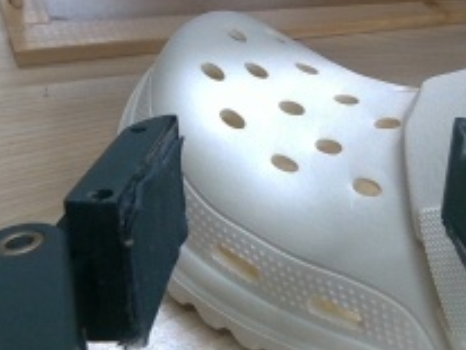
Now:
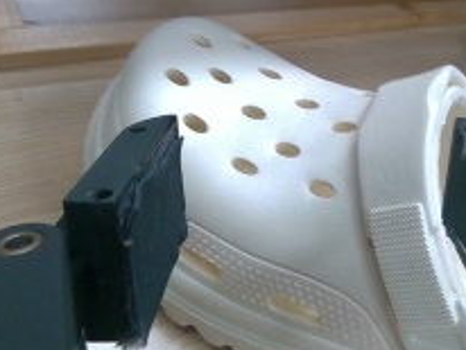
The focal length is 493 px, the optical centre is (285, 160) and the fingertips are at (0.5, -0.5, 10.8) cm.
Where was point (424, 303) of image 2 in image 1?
out of view
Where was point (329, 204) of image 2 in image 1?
[374, 203]
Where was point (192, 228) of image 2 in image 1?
[229, 227]
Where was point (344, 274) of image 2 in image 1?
[391, 276]
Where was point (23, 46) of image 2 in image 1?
[51, 41]
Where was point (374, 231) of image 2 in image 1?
[425, 231]
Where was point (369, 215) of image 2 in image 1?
[420, 215]
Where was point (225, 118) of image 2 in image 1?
[262, 114]
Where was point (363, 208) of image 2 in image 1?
[412, 208]
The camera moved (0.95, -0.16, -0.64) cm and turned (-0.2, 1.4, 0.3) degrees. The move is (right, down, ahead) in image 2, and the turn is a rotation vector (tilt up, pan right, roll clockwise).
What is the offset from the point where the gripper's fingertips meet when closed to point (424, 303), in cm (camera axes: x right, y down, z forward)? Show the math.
In image 1: out of view, so can't triangulate
Depth by eye: about 13.9 cm
Right of the camera = (x - centre x) * depth / focal length = (424 - 285) * 13.9 / 493 = 3.9 cm
Down from the camera = (y - centre y) * depth / focal length = (303 - 160) * 13.9 / 493 = 4.0 cm
Offset = (right, down, depth) - fingertips = (3.9, 4.0, 13.9) - (0.5, -0.5, 10.8) = (3.4, 4.5, 3.1) cm
Would the fingertips close on that exact spot? no
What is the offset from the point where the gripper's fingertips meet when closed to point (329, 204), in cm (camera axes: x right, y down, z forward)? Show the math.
In image 1: (374, 203)
Lens distortion: small
With the camera's turn undone = (374, 203) rotated by (0.2, -1.4, -0.3) degrees = (362, 201)
Shift in x = 362 - 329 = 33 px
Pixels from centre = 362 - 285 = 77 px
Depth = (focal length * move right - pixels from centre * move ahead) / shift = (493 * 0.95 - 77 * (-0.64)) / 33 = (468.35 - (-49.28)) / 33 = 517.63 / 33 = 15.7 cm
Right of the camera = (x - centre x) * depth / focal length = (329 - 285) * 15.7 / 493 = 1.4 cm
Down from the camera = (y - centre y) * depth / focal length = (204 - 160) * 15.7 / 493 = 1.4 cm
Offset = (right, down, depth) - fingertips = (1.4, 1.4, 15.7) - (0.5, -0.5, 10.8) = (0.9, 1.9, 4.9) cm
Would the fingertips close on that exact spot? no
